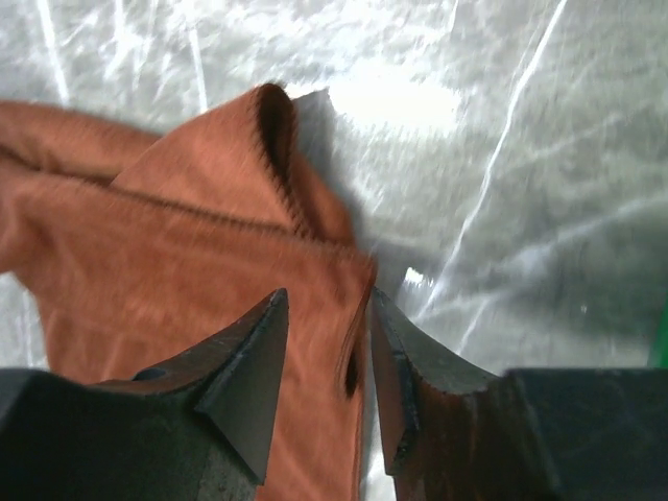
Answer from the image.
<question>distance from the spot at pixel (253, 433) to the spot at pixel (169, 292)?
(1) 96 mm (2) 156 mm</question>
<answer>(2) 156 mm</answer>
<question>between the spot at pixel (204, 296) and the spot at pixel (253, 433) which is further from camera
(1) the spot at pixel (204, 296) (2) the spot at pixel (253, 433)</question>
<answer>(1) the spot at pixel (204, 296)</answer>
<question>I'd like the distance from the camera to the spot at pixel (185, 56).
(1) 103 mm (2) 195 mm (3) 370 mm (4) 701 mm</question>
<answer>(2) 195 mm</answer>
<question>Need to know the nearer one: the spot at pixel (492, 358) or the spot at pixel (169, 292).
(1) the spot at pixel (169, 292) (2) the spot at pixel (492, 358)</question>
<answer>(2) the spot at pixel (492, 358)</answer>
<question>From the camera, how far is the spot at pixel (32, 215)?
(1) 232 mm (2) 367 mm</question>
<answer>(1) 232 mm</answer>
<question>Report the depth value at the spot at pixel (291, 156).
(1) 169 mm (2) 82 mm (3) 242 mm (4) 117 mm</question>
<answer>(1) 169 mm</answer>
